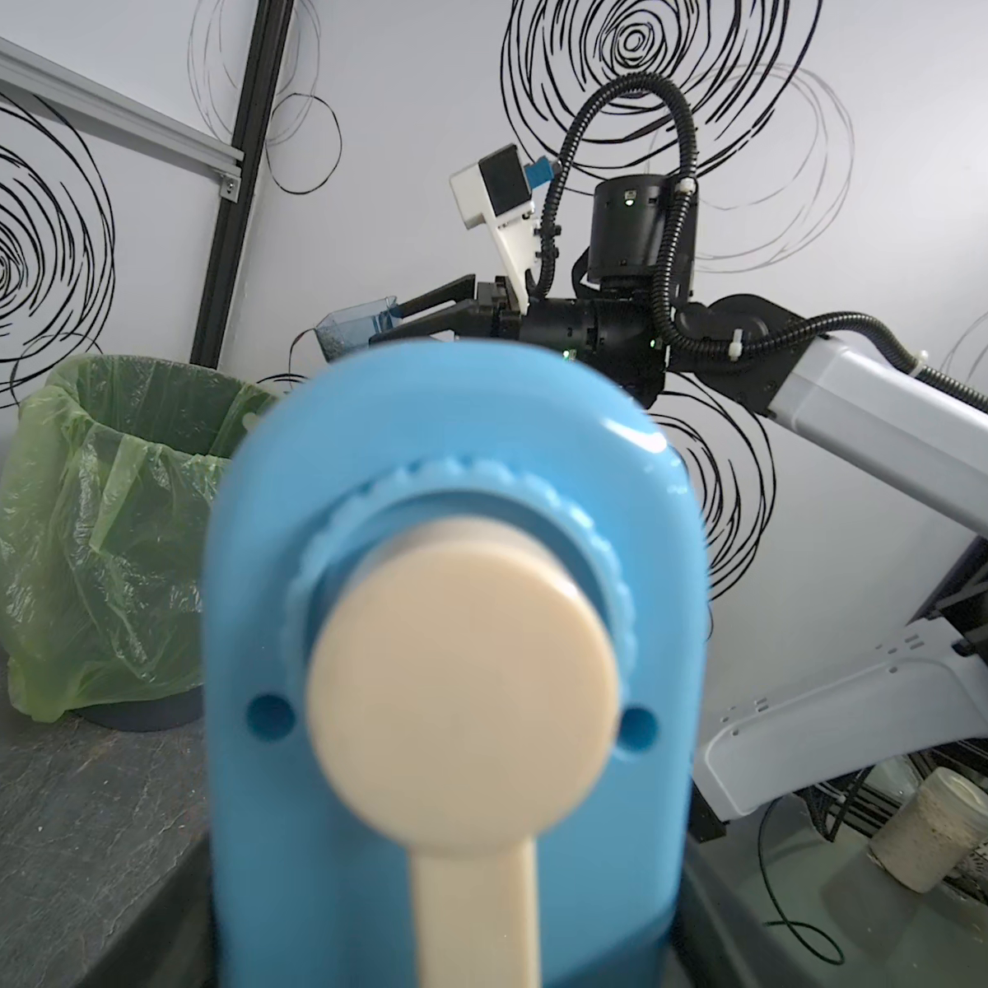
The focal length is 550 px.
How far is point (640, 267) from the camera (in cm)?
36.7
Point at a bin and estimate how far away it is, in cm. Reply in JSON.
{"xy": [99, 547], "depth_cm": 33.3}
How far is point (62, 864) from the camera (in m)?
0.36
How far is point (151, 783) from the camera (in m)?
0.42
